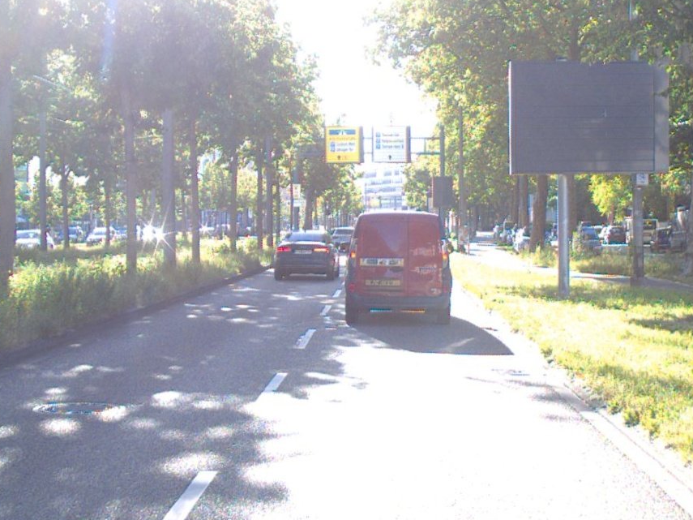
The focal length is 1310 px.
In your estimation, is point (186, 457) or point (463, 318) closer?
point (186, 457)

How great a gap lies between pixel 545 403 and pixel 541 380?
6.54 ft

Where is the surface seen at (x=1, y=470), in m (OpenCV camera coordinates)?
(-2.18, 1.27, 8.46)

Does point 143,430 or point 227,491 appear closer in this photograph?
point 227,491

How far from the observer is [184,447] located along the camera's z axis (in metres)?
9.41

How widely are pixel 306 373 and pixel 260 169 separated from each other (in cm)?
4523

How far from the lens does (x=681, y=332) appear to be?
17.1m

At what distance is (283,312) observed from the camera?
24100mm

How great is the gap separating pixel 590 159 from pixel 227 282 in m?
12.4

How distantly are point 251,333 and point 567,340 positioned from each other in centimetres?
516

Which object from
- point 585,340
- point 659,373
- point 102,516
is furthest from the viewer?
point 585,340

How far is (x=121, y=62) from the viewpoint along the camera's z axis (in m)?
28.7

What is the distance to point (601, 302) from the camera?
23.8 m

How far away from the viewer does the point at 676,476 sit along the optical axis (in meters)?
8.52

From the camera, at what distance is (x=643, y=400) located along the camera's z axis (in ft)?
36.1

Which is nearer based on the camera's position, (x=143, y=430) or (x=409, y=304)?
(x=143, y=430)

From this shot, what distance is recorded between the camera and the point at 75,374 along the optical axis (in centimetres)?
1424

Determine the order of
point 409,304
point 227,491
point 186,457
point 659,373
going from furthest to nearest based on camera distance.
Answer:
point 409,304 > point 659,373 > point 186,457 > point 227,491

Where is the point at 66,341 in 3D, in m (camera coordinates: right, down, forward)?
(-3.63, 1.01, 17.29)

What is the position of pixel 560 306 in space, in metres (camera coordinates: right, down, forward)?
(3.79, 0.79, 23.07)

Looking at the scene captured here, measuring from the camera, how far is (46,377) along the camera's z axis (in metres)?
13.8

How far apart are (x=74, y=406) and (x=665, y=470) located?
17.7 feet

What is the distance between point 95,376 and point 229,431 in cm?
414
